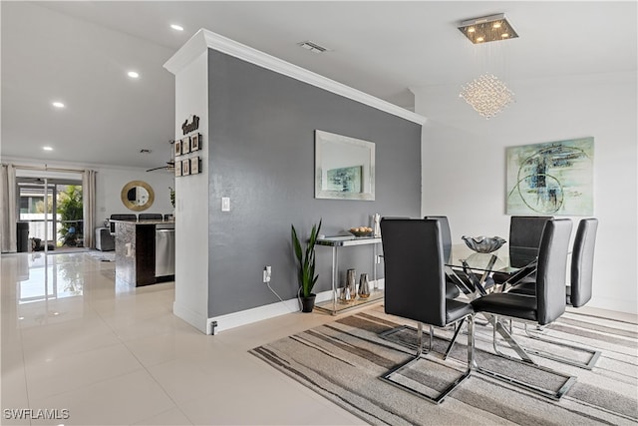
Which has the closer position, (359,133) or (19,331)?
(19,331)

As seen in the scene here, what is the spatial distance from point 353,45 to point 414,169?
2.38m

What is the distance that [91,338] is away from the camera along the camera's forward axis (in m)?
2.86

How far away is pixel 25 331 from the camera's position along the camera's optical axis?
301cm

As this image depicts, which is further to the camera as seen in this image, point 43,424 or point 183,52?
point 183,52

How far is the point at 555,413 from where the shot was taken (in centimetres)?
185

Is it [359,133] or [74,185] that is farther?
[74,185]

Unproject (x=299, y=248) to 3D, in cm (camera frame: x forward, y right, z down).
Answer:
(369, -20, 38)

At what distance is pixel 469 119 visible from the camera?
4.99 metres

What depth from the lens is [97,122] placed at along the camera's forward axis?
6762 mm

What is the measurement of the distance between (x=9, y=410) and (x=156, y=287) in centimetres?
302

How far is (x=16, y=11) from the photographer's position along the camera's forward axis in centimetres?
346

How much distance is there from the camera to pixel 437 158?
5.38 meters

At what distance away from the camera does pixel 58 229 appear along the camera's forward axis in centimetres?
970

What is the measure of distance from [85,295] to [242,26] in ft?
12.0

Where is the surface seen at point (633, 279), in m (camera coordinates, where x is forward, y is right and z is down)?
(3.79, 3.41, 0.72)

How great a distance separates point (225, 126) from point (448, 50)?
8.12 feet

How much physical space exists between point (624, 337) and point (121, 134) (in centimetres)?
867

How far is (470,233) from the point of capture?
4.96 m

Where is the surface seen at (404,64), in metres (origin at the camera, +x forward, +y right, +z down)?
(4.18, 1.02, -1.78)

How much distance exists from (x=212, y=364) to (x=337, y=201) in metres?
2.38

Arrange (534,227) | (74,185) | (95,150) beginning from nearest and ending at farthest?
(534,227), (95,150), (74,185)

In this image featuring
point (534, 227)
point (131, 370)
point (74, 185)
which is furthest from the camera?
point (74, 185)
